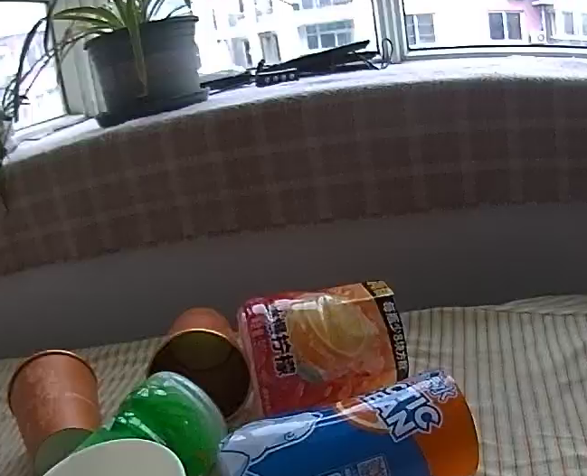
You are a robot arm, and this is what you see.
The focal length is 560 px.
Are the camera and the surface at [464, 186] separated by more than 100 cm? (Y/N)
N.
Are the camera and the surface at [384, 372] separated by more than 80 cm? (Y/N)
N.
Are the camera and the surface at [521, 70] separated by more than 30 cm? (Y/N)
Y.
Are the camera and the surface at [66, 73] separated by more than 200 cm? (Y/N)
N.
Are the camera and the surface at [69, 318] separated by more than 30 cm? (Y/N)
Y.
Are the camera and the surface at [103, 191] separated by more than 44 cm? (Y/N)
Y.
